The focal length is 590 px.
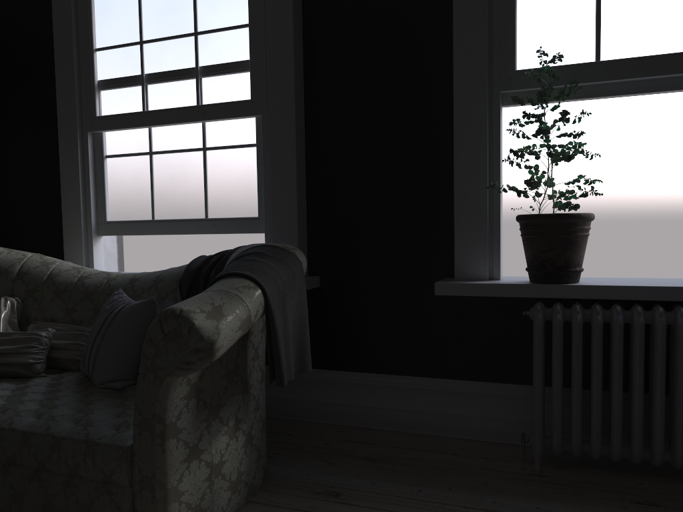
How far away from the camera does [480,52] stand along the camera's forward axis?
3078 mm

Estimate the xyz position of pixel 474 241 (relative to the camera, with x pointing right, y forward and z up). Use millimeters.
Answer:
(710, 3156, 143)

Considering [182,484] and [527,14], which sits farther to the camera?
[527,14]

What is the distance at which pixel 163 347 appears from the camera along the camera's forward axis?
6.72ft

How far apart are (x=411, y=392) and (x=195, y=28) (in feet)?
8.63

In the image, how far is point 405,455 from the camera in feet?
10.3

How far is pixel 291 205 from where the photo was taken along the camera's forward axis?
353cm

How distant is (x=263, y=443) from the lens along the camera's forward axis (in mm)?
2792

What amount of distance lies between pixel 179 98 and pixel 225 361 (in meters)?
2.15

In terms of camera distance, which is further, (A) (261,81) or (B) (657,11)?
(A) (261,81)

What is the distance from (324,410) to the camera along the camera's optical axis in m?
3.65

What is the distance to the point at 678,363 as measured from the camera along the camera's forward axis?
8.63ft

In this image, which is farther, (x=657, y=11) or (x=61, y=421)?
(x=657, y=11)

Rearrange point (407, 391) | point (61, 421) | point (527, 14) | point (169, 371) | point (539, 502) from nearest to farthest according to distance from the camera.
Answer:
point (169, 371)
point (61, 421)
point (539, 502)
point (527, 14)
point (407, 391)

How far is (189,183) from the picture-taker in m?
3.91

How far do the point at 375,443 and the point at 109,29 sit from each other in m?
3.22

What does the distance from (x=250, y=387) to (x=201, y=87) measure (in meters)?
2.10

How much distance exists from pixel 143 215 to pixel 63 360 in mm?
1225

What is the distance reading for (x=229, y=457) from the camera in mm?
2440

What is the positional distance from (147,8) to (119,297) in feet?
6.56

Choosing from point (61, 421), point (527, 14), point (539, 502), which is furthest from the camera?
point (527, 14)

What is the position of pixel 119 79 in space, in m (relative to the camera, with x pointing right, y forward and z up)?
(-1.50, 4.00, 1.28)

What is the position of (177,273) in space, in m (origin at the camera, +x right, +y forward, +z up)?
(-0.91, 3.28, -0.03)
